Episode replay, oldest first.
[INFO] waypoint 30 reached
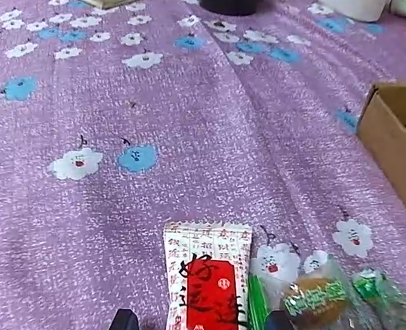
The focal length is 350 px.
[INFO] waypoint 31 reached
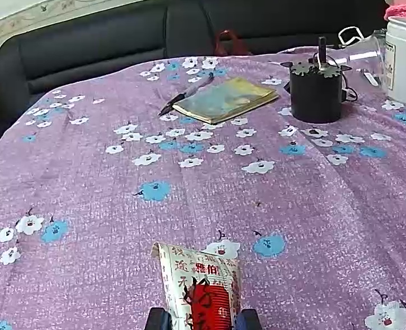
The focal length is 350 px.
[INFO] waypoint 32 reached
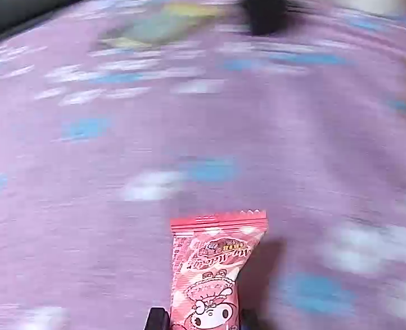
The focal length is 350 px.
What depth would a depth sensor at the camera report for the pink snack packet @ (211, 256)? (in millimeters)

127 mm

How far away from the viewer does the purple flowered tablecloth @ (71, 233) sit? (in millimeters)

179 mm

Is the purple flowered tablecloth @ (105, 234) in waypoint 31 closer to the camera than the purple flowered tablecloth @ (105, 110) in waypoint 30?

no

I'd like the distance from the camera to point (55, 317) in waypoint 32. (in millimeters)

143 mm

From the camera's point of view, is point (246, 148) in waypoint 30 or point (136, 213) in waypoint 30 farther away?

point (246, 148) in waypoint 30

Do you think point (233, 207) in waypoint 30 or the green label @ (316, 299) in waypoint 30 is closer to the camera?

the green label @ (316, 299) in waypoint 30

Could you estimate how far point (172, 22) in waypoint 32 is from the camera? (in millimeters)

381 mm

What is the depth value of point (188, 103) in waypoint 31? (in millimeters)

431 mm

